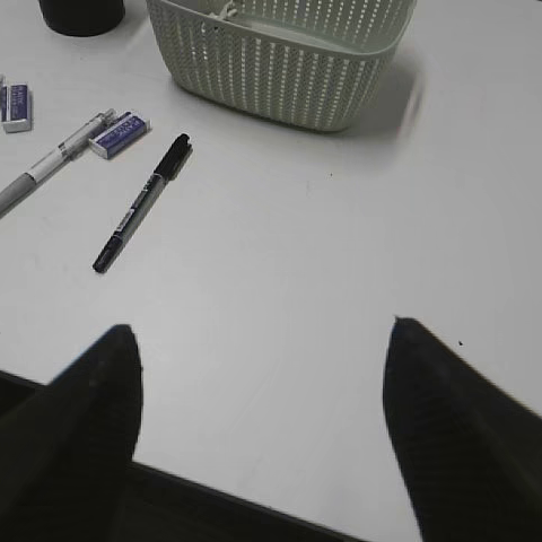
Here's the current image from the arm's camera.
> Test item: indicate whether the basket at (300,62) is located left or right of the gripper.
Right
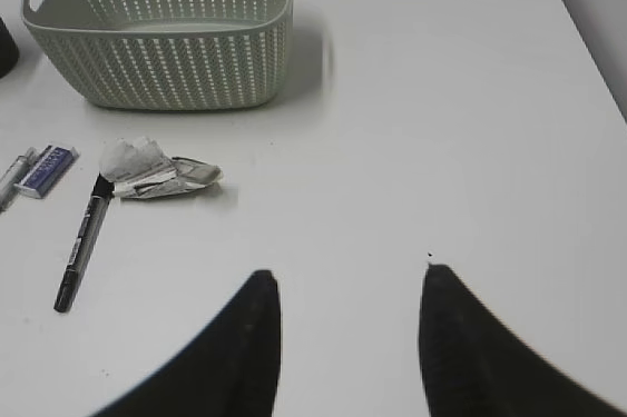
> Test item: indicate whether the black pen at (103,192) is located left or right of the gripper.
Left
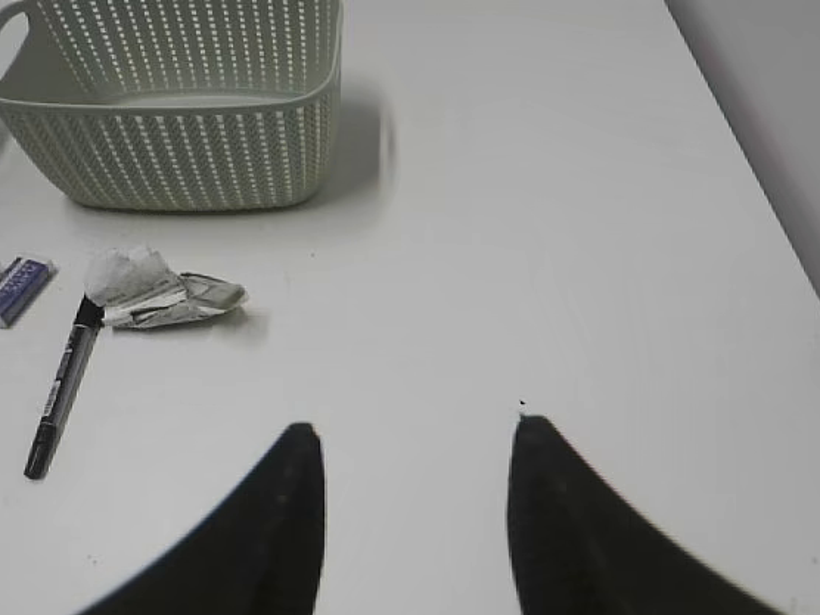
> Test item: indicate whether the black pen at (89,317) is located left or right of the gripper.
Left
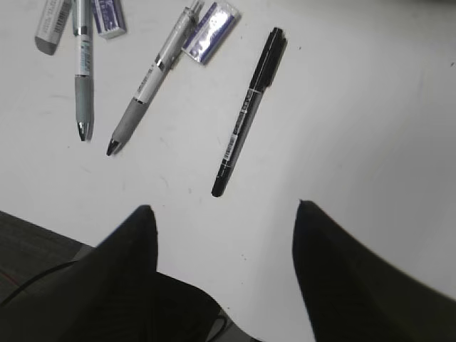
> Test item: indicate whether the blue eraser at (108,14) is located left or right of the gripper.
Left
